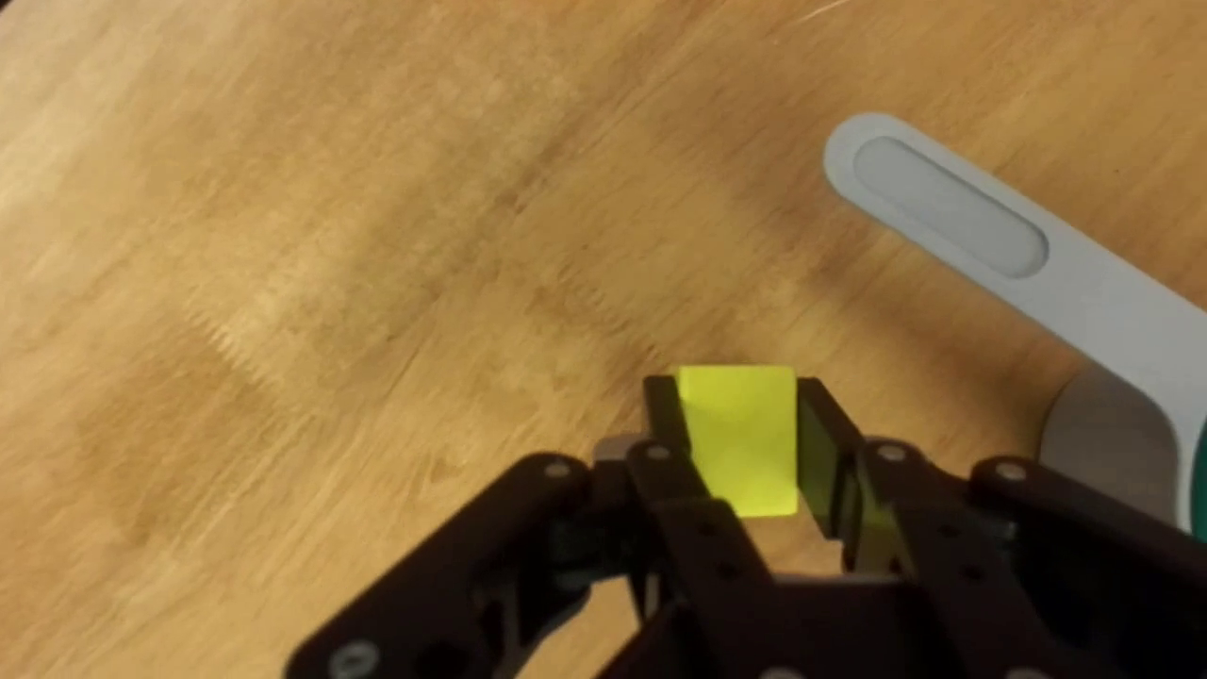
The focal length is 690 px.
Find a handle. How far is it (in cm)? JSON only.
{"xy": [952, 211], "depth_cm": 13.4}
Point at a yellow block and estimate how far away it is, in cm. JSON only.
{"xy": [739, 467], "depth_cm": 15.6}
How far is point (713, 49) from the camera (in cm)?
19.3
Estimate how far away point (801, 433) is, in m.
0.157
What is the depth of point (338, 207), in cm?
19.4
